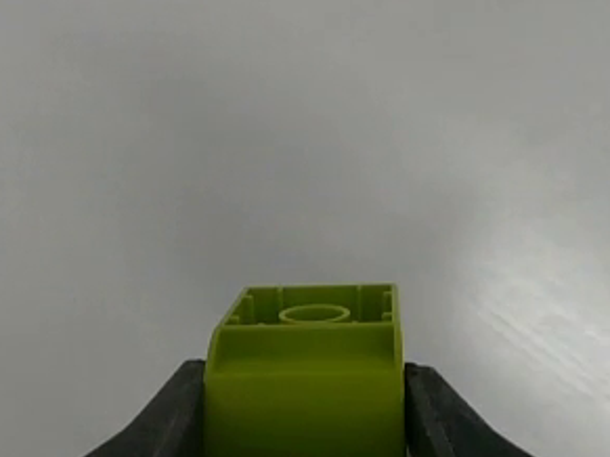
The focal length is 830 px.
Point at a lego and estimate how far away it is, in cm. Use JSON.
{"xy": [305, 393], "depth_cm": 12.7}
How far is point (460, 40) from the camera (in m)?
0.36
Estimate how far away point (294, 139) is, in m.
0.38
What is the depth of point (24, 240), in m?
0.39
